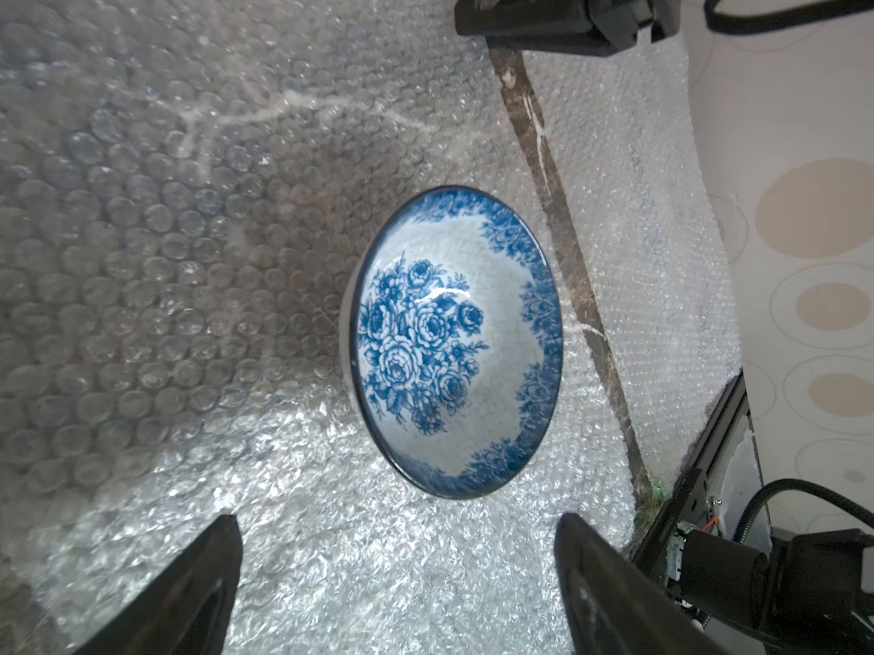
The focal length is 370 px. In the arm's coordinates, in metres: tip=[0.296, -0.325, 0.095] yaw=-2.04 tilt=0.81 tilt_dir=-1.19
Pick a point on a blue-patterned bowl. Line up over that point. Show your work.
Blue-patterned bowl: pixel (450, 319)
Where the gripper would land: (290, 466)
Gap right in the picture ~ 0.079 m
Gap up in the picture ~ 0.065 m
Picture right, in the arm's axes = (cos(yaw), sin(yaw)) = (cos(-2.04), sin(-2.04)) = (-0.452, -0.892)
Picture up, in the arm's axes = (-sin(yaw), cos(yaw)) = (0.892, -0.452)
Move = gap right * picture right + gap up * picture up = 0.079 * (-0.452, -0.892) + 0.065 * (0.892, -0.452) = (0.022, -0.100) m
New position = tip + move = (0.296, -0.325) + (0.022, -0.100) = (0.318, -0.425) m
Length of the move = sqrt(0.022**2 + (-0.100)**2) = 0.102 m
Lined up to begin with (within 0.02 m)? 0.102 >= 0.02, so no
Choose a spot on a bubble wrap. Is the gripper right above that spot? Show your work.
Bubble wrap: pixel (147, 169)
Where the gripper would land: (290, 466)
Gap right in the picture ~ -0.058 m
Gap up in the picture ~ 0.110 m
Picture right, in the arm's axes = (cos(yaw), sin(yaw)) = (cos(-2.04), sin(-2.04)) = (-0.452, -0.892)
Picture up, in the arm's axes = (-sin(yaw), cos(yaw)) = (0.892, -0.452)
Move = gap right * picture right + gap up * picture up = -0.058 * (-0.452, -0.892) + 0.110 * (0.892, -0.452) = (0.124, 0.002) m
New position = tip + move = (0.296, -0.325) + (0.124, 0.002) = (0.420, -0.323) m
Length of the move = sqrt(0.124**2 + 0.002**2) = 0.124 m
Lined up (within 0.02 m)? 0.124 >= 0.02, so no
